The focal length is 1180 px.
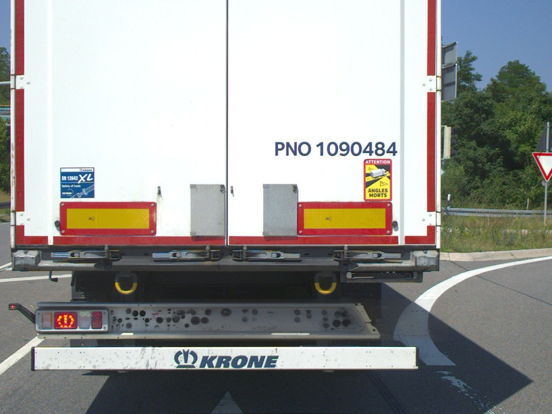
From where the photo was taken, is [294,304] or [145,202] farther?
[294,304]

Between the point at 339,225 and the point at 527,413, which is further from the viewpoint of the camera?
the point at 527,413

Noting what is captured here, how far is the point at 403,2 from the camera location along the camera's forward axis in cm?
740

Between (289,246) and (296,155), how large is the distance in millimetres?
591

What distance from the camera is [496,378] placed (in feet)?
31.6

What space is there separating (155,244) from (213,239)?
16.9 inches

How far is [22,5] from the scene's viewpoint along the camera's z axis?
22.8 feet

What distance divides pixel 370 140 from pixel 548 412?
7.81ft

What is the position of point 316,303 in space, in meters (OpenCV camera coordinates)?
(0.33, 0.77, 9.55)

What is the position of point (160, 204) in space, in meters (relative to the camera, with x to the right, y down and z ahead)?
(-0.72, -0.02, 7.36)

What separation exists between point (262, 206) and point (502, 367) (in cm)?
382

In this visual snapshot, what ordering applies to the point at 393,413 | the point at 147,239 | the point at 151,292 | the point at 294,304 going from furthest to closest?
the point at 294,304 > the point at 151,292 > the point at 393,413 > the point at 147,239

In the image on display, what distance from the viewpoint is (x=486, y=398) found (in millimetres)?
8714

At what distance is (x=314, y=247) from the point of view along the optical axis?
6.97m

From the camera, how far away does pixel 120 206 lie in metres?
7.25

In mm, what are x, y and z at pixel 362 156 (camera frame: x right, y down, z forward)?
(540, -313, 7426)

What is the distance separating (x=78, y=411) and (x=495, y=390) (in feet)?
10.7

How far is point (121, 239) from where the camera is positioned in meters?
6.94

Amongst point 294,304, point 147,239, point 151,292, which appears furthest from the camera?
point 294,304

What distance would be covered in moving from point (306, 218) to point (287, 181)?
1.25 feet

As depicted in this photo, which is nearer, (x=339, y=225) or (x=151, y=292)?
(x=339, y=225)

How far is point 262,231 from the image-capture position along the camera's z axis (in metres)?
7.32

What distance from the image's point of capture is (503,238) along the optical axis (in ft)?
87.8
